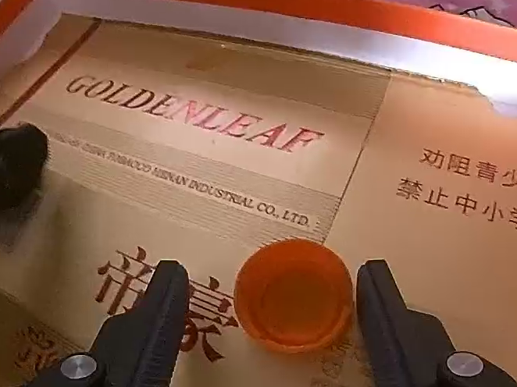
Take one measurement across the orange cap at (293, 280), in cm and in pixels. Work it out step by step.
Real size ~ 2.9 cm
Opposite edges: (293, 239), (293, 352)
Size in pixels = 352 - 239 = 113 px
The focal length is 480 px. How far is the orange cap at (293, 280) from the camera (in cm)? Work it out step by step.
Depth = focal length * real size / size in pixels = 480 * 2.9 / 113 = 12.3 cm
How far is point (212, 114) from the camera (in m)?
0.178
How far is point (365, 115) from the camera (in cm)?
16.7
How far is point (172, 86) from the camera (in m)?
0.190
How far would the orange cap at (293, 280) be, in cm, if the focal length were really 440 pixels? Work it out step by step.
Depth = focal length * real size / size in pixels = 440 * 2.9 / 113 = 11.3 cm
